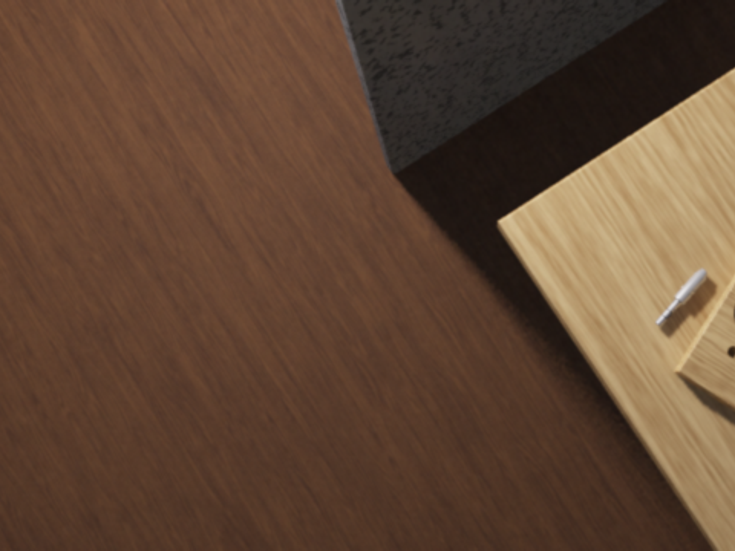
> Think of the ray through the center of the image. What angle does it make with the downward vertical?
9°.
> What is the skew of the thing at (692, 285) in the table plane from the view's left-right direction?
47°.
